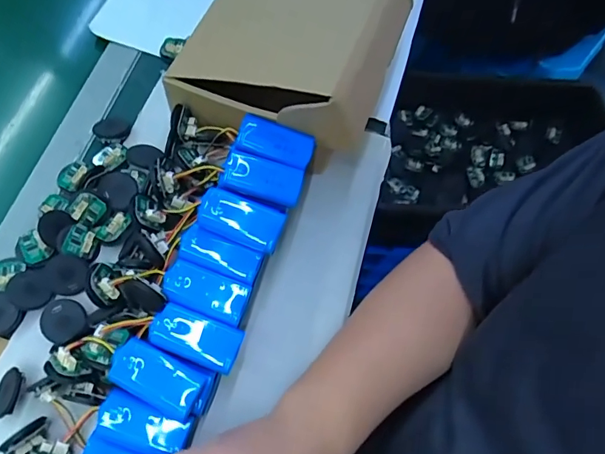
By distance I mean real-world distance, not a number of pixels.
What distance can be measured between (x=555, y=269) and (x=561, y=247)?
13 millimetres

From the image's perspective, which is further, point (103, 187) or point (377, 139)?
point (377, 139)

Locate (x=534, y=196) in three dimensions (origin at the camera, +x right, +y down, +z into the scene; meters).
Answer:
(0.151, -0.020, 0.331)

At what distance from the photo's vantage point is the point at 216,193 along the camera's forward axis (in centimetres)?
38.4

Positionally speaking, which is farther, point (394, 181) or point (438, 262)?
point (394, 181)

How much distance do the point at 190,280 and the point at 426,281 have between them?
18.5cm

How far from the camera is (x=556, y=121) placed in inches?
35.43

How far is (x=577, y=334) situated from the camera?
0.874 ft

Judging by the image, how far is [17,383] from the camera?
1.134ft

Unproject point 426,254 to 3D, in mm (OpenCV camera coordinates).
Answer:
(101, 23, 405)

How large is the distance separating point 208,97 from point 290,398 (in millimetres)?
276

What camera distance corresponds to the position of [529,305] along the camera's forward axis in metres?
0.295

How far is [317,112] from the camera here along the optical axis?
0.402 m

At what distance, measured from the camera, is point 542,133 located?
2.979ft

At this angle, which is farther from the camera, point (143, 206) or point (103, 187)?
point (103, 187)

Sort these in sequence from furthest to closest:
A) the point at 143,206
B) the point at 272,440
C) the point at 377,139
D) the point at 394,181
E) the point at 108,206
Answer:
the point at 394,181 → the point at 377,139 → the point at 108,206 → the point at 143,206 → the point at 272,440

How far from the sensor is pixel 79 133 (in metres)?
0.483

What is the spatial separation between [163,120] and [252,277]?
23.5 cm

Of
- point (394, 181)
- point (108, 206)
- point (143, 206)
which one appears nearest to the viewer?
point (143, 206)

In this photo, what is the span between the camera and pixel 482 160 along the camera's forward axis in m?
0.824

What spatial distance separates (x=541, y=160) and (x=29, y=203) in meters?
0.804

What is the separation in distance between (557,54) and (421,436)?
89.8cm

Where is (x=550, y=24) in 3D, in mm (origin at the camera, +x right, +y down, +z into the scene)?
(437, -363, 907)
